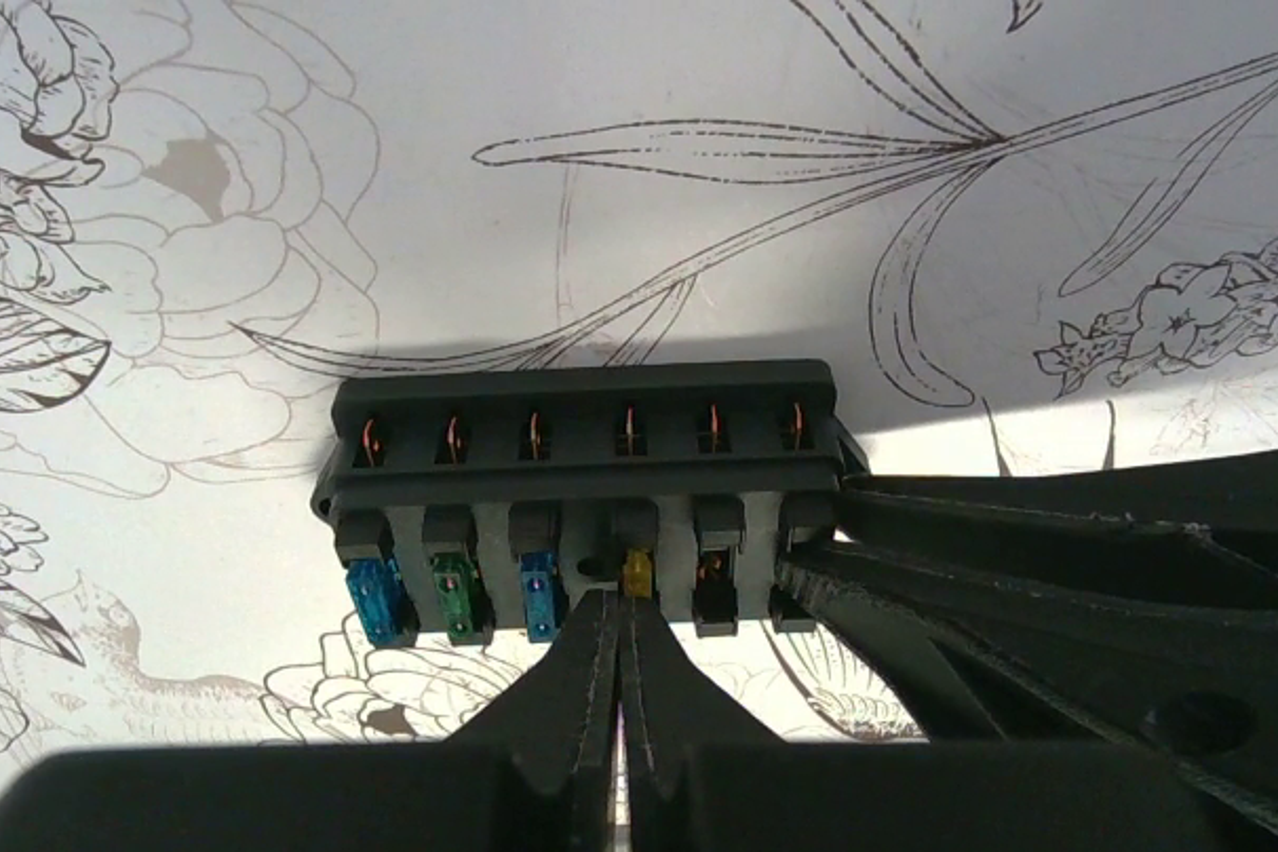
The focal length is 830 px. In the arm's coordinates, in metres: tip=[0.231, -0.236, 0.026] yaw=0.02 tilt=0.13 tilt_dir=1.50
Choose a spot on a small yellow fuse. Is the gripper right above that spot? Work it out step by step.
Small yellow fuse: at (635, 570)
Spot straight below the gripper: (595, 575)
Gap right in the picture ≈ 0.007 m
Gap up in the picture ≈ 0.007 m
Picture right, in the arm's axes = (cos(yaw), sin(yaw)) = (cos(0.02), sin(0.02)) = (1.000, 0.020)
Picture up, in the arm's axes = (-sin(yaw), cos(yaw)) = (-0.020, 1.000)
Move = gap right × picture right + gap up × picture up = 0.007 × (1.000, 0.020) + 0.007 × (-0.020, 1.000) = (0.007, 0.007) m
Target = tip + move = (0.231, -0.236) + (0.007, 0.007) = (0.238, -0.229) m
Length of the move = √(0.007² + 0.007²) = 0.010 m
Lined up (within 0.02 m)? 0.010 < 0.02, so yes
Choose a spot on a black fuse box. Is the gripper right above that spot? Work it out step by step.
Black fuse box: at (587, 433)
Spot straight below the gripper: (595, 575)
Gap right in the picture ≈ -0.001 m
Gap up in the picture ≈ 0.022 m
Picture right, in the arm's axes = (cos(yaw), sin(yaw)) = (cos(0.02), sin(0.02)) = (1.000, 0.020)
Picture up, in the arm's axes = (-sin(yaw), cos(yaw)) = (-0.020, 1.000)
Move = gap right × picture right + gap up × picture up = -0.001 × (1.000, 0.020) + 0.022 × (-0.020, 1.000) = (-0.001, 0.022) m
Target = tip + move = (0.231, -0.236) + (-0.001, 0.022) = (0.230, -0.214) m
Length of the move = √((-0.001)² + 0.022²) = 0.022 m
Lined up (within 0.02 m)? 0.022 ≥ 0.02, so no
